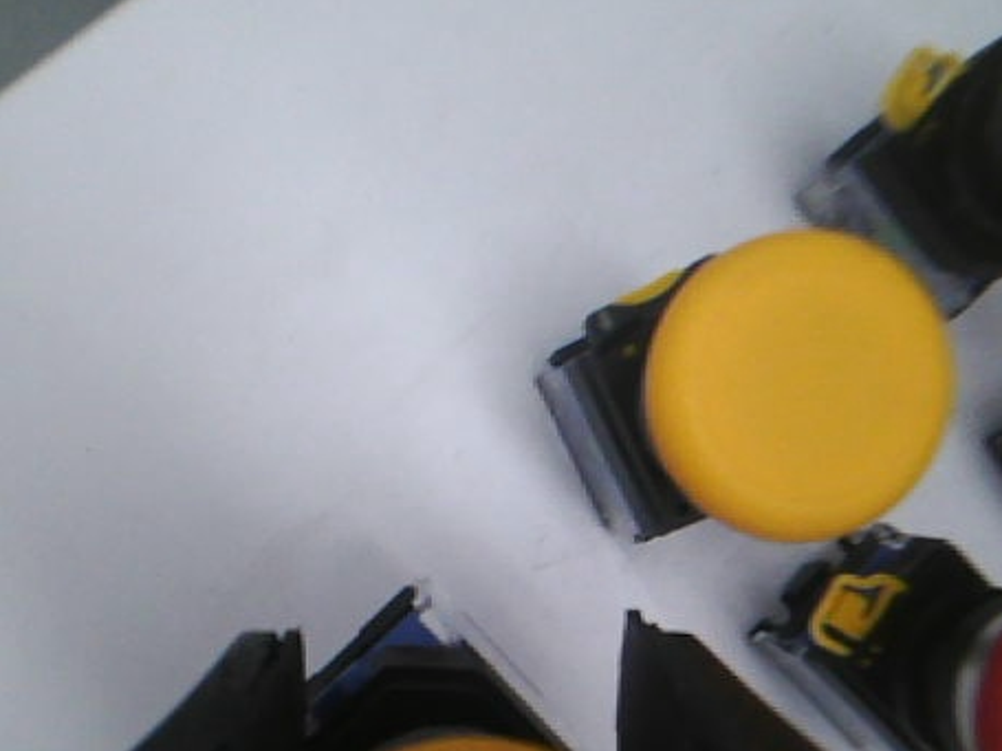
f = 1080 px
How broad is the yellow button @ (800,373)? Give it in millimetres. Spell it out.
Thirty-seven millimetres.
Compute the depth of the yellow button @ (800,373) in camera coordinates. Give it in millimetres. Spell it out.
One hundred thirty-one millimetres.
